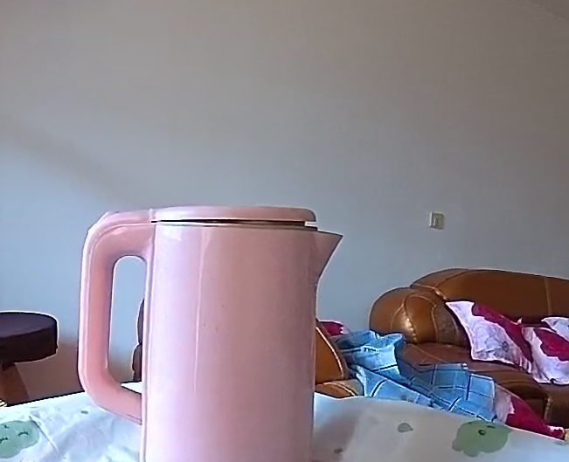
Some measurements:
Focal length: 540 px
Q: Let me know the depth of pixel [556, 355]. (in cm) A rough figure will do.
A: 240 cm
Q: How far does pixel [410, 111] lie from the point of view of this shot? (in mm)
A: 2962 mm
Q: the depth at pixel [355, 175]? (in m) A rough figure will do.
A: 2.84 m
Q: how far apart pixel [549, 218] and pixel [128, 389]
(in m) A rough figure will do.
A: 3.50 m
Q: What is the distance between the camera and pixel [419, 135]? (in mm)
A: 2980 mm
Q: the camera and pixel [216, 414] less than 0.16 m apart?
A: No
